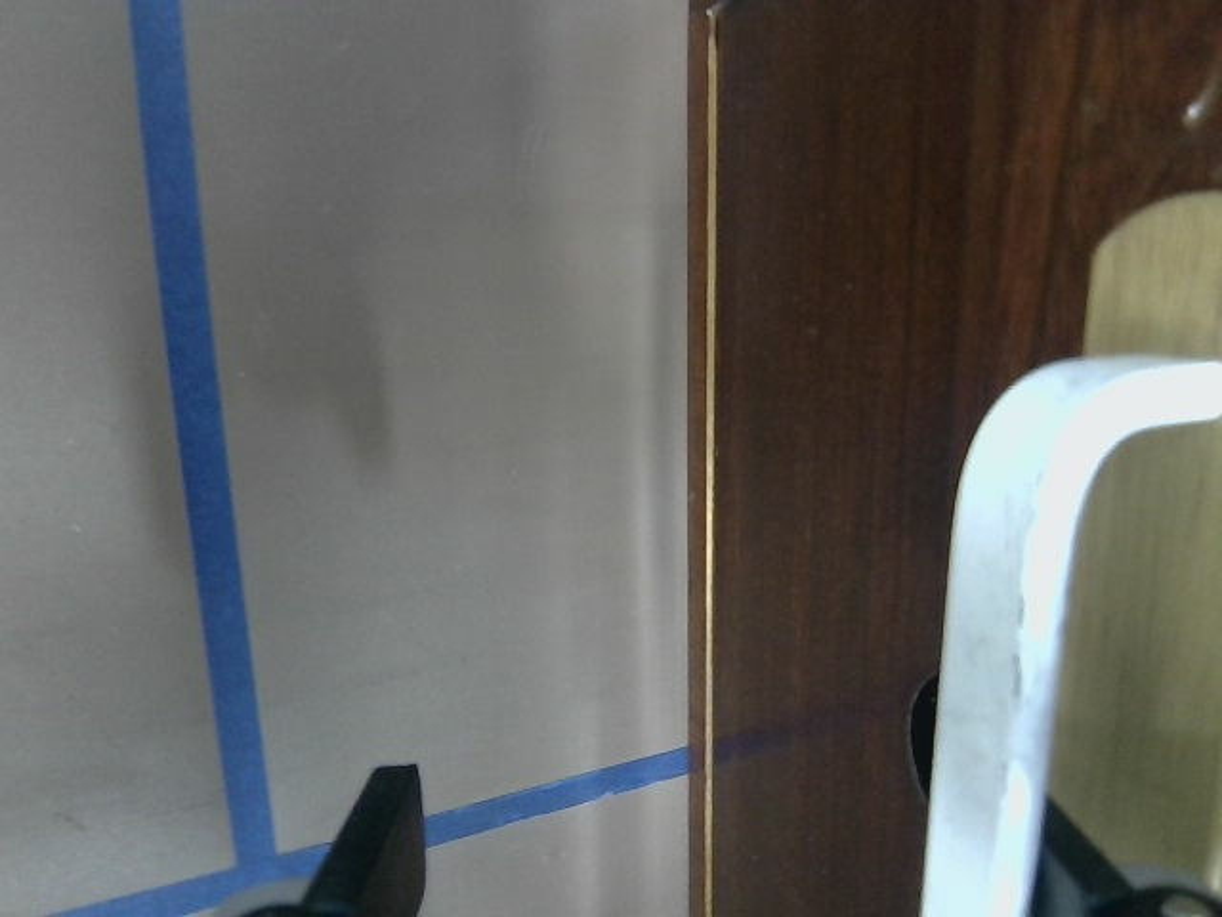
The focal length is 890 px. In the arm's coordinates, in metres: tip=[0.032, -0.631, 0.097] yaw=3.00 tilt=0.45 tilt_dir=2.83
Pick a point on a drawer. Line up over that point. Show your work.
Drawer: at (841, 478)
Where the gripper would land: (507, 609)
Gap right in the image ≈ 0.058 m
Gap up in the image ≈ 0.044 m
Image right, in the arm's axes = (cos(yaw), sin(yaw)) = (cos(3.00), sin(3.00)) = (-0.990, 0.141)
Image up, in the arm's axes = (-sin(yaw), cos(yaw)) = (-0.141, -0.990)
Move = gap right * image right + gap up * image up = 0.058 * (-0.990, 0.141) + 0.044 * (-0.141, -0.990) = (-0.064, -0.035) m
Target = tip + move = (0.032, -0.631) + (-0.064, -0.035) = (-0.032, -0.666) m
Length of the move = sqrt((-0.064)^2 + (-0.035)^2) = 0.073 m
Lined up before the move (within 0.02 m)? 0.073 >= 0.02, so no
